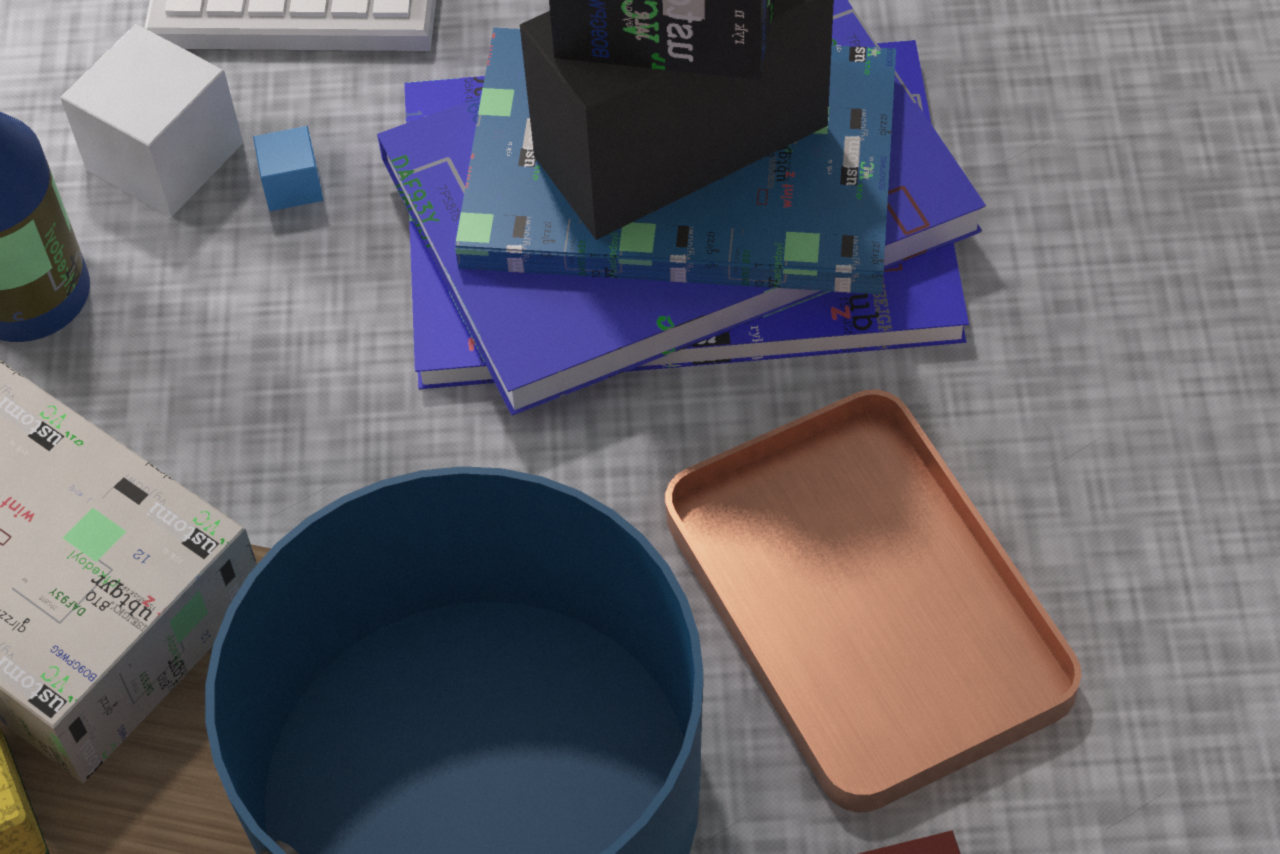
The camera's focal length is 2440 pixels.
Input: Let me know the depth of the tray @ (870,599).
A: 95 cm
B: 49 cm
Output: A
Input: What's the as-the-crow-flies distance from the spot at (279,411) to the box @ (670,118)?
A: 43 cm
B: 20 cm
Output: B
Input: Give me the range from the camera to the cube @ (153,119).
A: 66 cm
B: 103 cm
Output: B
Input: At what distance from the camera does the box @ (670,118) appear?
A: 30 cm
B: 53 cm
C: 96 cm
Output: C
